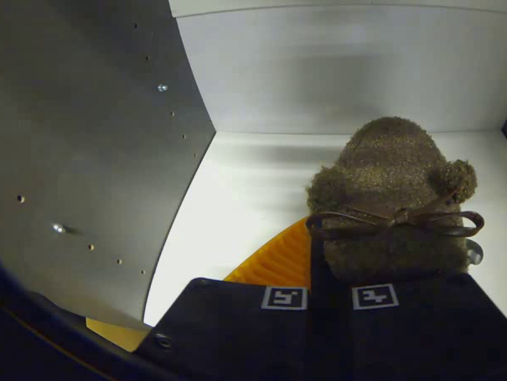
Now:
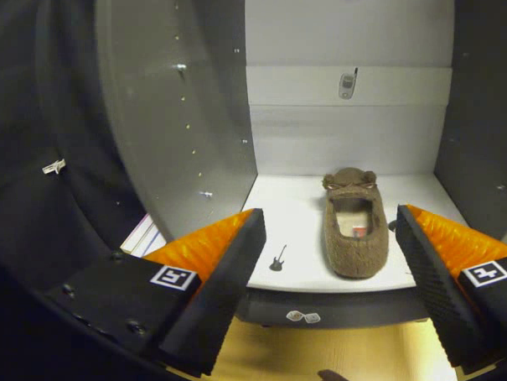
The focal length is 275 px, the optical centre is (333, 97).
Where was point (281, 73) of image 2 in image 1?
out of view
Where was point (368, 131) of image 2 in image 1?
[404, 56]
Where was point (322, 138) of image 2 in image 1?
[316, 70]
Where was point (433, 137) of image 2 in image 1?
out of view
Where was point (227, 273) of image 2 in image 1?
on the gripper
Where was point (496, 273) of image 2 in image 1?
on the gripper
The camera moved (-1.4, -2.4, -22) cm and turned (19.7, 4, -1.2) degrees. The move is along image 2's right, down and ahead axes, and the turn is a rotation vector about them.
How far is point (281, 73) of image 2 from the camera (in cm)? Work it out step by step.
Same point in image 1: out of view, so can't triangulate
Estimated depth ~ 41.7 cm
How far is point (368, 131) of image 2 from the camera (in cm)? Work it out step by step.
Same point in image 1: (404, 56)
Lens distortion: too large to triangulate
Estimated depth ~ 45.2 cm
